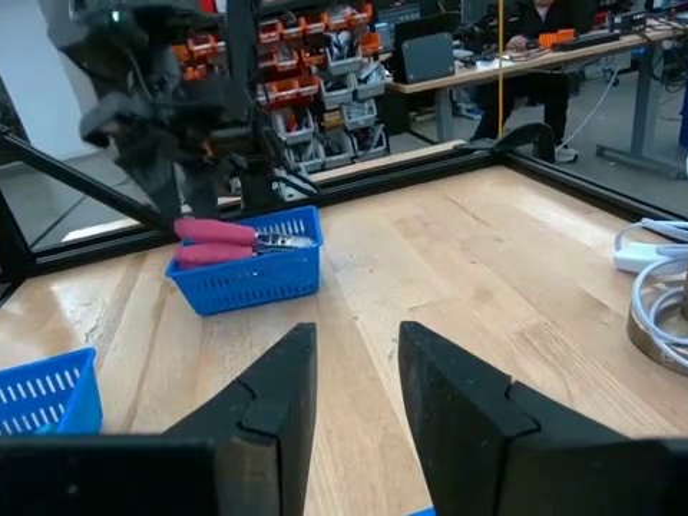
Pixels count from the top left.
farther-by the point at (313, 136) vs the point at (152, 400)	188 centimeters.
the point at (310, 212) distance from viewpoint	52 centimeters.
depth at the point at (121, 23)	39 centimeters.
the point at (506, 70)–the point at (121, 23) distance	207 centimeters.
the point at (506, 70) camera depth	213 centimeters.
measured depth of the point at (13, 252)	61 centimeters.
